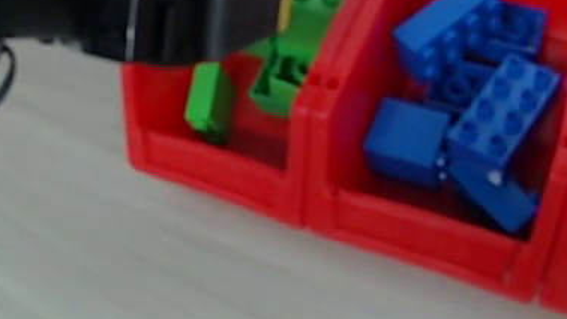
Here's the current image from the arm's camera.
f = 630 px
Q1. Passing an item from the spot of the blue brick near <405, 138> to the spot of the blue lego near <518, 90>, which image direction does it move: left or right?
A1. right

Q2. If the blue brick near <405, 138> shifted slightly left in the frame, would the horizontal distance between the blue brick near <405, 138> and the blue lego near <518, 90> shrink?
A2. no

